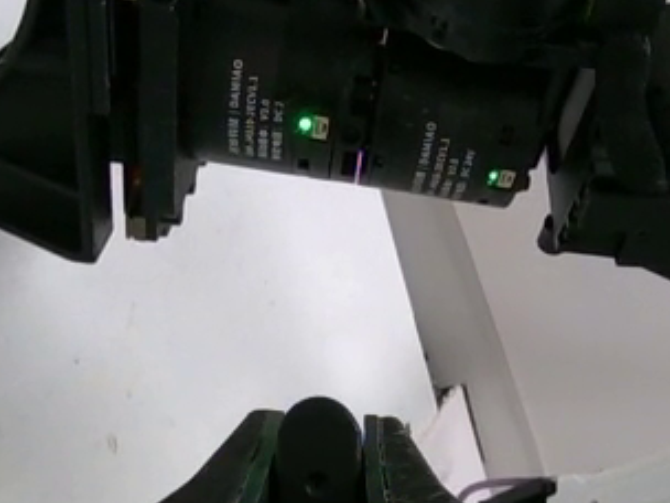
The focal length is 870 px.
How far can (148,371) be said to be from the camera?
407 millimetres

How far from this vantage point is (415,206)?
880 mm

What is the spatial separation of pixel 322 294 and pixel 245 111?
0.373 m

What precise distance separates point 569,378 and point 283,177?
0.438 meters

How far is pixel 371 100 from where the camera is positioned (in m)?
0.251

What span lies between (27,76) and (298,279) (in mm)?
350

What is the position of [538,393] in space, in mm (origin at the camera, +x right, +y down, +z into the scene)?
(215, 150, 894)

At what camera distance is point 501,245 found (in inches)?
34.37

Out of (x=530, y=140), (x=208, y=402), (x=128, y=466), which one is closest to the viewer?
(x=530, y=140)

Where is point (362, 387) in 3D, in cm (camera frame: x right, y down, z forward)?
(2.1, 10.4, 65.3)

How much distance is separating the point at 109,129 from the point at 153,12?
0.042 meters

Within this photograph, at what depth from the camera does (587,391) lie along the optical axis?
88.6 centimetres

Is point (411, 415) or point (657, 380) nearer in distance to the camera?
point (411, 415)

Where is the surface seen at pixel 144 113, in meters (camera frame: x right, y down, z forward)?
(-0.053, -0.038, 0.249)

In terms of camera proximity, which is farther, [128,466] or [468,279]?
[468,279]

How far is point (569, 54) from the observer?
0.766ft

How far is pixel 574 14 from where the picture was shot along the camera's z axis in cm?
23.0

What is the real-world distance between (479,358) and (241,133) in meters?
0.680

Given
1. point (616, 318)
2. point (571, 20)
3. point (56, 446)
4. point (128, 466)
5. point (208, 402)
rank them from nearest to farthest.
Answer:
point (571, 20), point (56, 446), point (128, 466), point (208, 402), point (616, 318)

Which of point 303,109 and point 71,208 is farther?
point 71,208

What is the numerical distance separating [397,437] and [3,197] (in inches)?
7.71

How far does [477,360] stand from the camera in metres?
0.898

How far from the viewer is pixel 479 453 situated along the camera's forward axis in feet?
2.941
